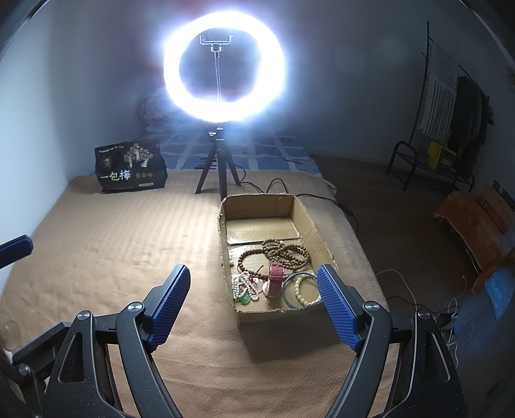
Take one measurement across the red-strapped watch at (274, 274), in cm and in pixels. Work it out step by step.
Actual size ≈ 5.4 cm
Endpoints: (270, 298), (277, 262)
Apparent size = sqrt((277 - 270)^2 + (298 - 262)^2) = 37 px
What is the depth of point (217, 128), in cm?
41.7
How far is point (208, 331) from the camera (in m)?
0.250
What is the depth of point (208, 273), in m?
0.331
